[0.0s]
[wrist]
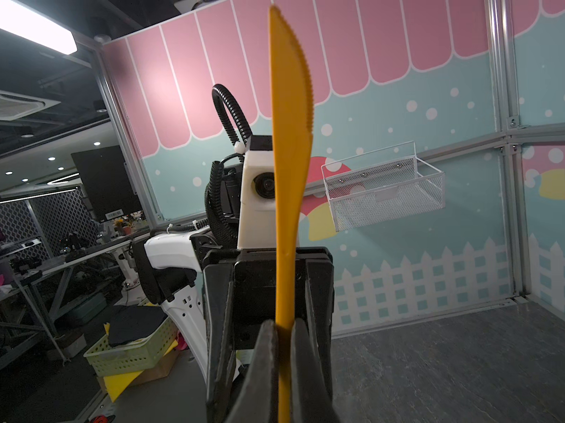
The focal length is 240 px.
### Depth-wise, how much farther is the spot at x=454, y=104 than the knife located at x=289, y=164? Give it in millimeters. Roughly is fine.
about 550 mm

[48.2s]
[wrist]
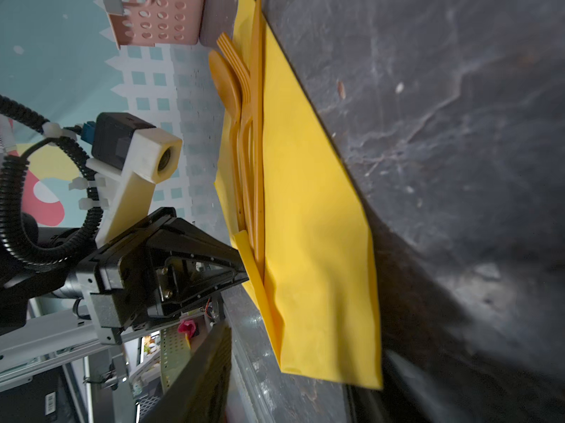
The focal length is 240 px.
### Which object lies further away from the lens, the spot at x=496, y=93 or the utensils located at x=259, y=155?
the utensils located at x=259, y=155

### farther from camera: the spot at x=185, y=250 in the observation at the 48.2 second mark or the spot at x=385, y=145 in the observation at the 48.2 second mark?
the spot at x=185, y=250 in the observation at the 48.2 second mark

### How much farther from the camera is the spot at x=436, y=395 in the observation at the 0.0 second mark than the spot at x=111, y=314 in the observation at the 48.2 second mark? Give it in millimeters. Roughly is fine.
332 mm

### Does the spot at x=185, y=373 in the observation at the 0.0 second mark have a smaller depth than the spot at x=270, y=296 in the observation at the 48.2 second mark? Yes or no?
no

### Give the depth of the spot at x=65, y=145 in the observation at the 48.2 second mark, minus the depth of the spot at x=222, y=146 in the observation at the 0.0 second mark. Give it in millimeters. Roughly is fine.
-536 mm

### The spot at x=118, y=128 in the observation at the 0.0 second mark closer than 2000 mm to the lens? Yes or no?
yes

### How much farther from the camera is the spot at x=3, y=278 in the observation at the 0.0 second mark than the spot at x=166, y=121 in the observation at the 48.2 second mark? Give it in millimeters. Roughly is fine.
1779 mm

